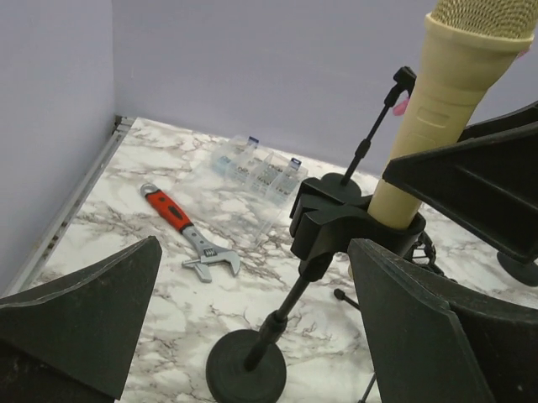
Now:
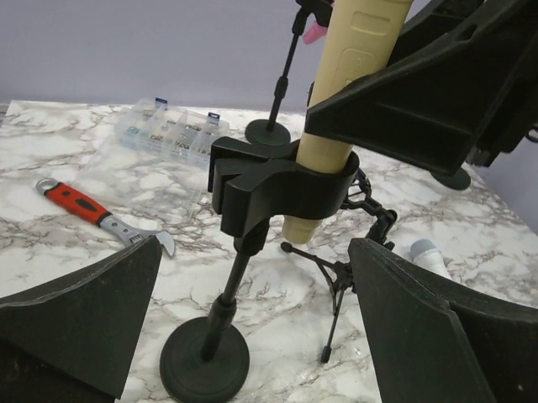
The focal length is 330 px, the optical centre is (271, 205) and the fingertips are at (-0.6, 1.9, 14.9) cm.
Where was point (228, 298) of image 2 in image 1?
[281, 315]
